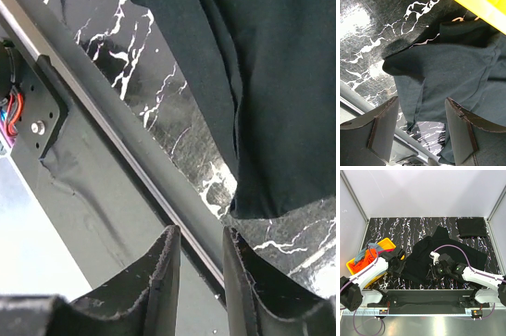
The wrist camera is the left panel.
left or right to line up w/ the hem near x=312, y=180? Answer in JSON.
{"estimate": "right"}
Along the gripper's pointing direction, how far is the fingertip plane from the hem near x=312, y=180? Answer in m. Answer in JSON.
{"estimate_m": 0.058}
